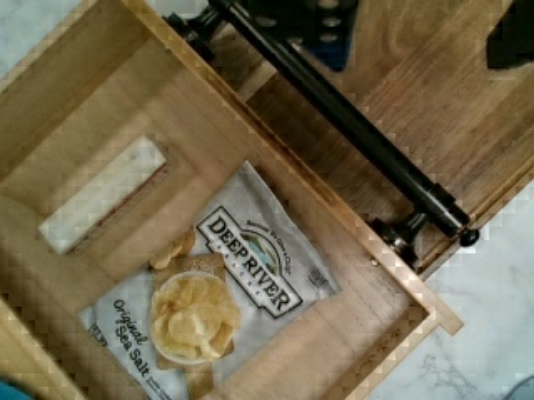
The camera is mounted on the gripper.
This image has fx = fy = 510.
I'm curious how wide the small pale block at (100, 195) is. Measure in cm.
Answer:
I'd estimate 3.0 cm.
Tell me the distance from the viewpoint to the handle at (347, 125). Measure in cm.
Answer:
Estimated at 38.3 cm.
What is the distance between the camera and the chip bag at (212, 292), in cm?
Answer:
The camera is 39.8 cm from the chip bag at (212, 292).
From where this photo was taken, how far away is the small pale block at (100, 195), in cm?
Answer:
It's 41.8 cm away.
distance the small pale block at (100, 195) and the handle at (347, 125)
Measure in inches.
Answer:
Looks like 8.2 in.
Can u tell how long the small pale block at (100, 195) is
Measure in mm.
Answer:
That's around 117 mm.
